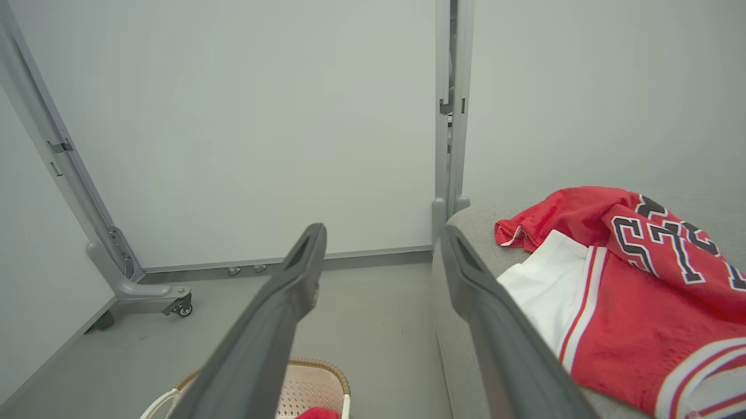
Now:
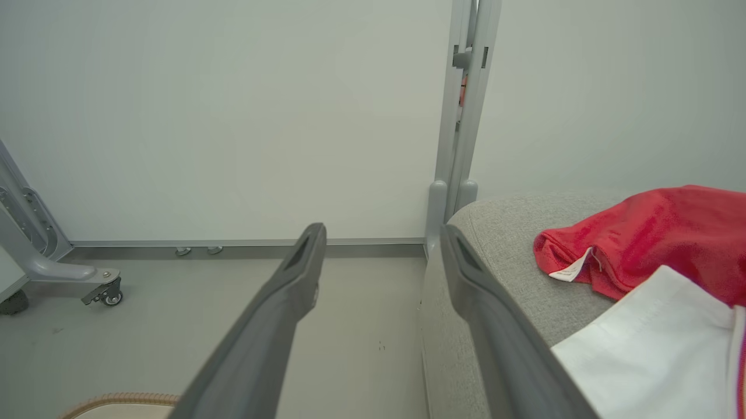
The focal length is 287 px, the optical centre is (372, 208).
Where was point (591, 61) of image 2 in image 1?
[544, 99]
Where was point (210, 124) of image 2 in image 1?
[261, 168]
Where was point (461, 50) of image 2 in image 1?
[445, 102]
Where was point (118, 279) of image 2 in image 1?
[189, 294]
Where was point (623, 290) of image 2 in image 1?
[537, 246]
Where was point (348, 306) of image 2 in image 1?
[375, 303]
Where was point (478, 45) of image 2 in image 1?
[457, 97]
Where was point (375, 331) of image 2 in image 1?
[398, 320]
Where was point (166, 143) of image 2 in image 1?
[227, 184]
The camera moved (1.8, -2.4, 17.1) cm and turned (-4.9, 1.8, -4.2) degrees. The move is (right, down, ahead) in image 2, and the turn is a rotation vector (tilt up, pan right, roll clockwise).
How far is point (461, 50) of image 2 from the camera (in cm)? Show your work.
Same point in image 1: (445, 102)
Lens distortion: small
Corrected for the turn = (445, 102) rotated by (4.9, -1.8, 4.2) degrees = (447, 80)
Parallax in y = 80 - 50 = 30 px
Pixels from centre = 80 - 208 = -128 px
Depth = (focal length · move down - pixels from centre · move ahead) / parallax = (287 · (-2.4) - (-128) · 17.1) / 30 = (-688.8 - (-2188.8)) / 30 = 1500 / 30 = 50.0 cm
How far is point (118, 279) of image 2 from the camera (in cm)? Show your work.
Same point in image 1: (189, 294)
Lens distortion: too large to triangulate
Estimated depth ≈ 62.5 cm
